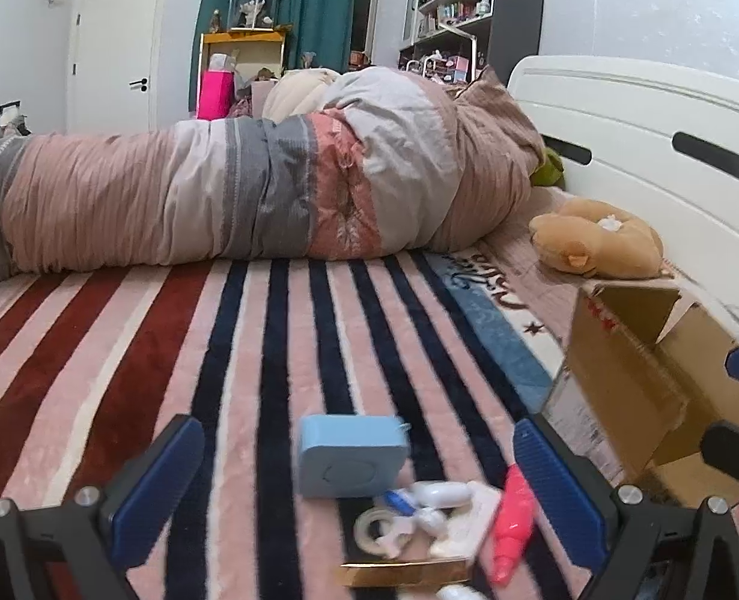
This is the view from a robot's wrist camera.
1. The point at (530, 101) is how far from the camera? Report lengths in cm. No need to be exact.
117 cm
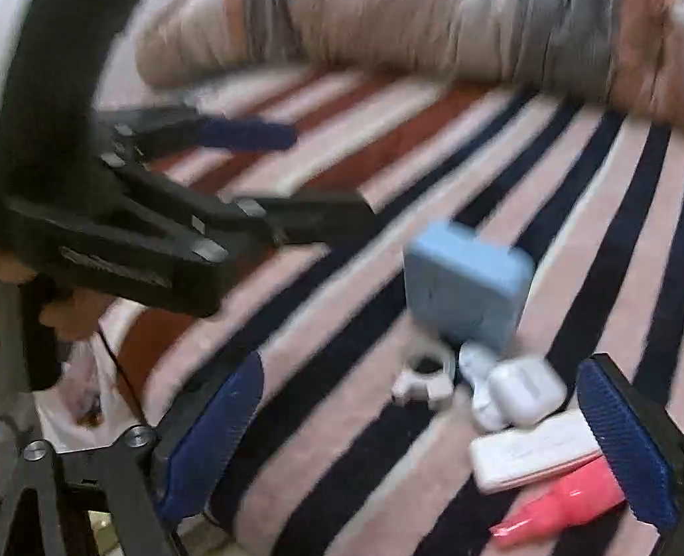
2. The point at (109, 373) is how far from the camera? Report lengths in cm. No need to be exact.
31 cm
